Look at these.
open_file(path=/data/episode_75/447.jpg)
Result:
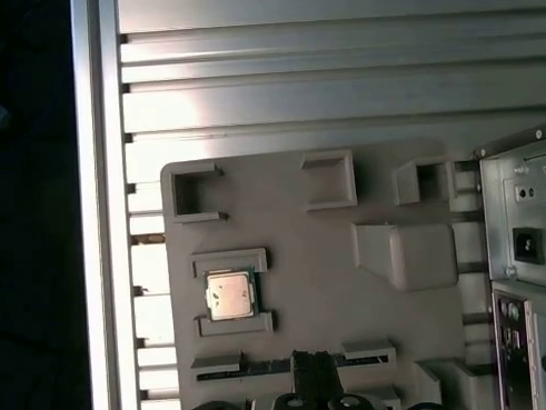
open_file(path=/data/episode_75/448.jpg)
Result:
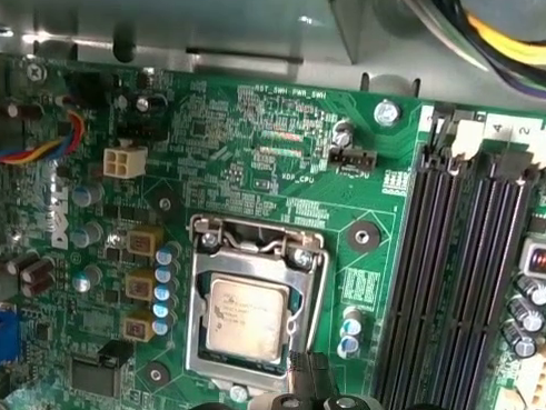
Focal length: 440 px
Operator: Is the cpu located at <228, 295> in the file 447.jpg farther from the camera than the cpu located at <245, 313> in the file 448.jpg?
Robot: yes
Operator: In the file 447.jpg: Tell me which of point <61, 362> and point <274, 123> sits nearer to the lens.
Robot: point <274, 123>
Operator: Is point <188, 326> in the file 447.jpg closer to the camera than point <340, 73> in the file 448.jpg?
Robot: no
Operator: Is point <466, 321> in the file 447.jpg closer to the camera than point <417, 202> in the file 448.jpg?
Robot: no
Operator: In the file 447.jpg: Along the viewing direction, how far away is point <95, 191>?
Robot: 34 centimetres
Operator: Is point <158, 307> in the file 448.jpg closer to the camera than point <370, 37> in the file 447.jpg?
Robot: yes
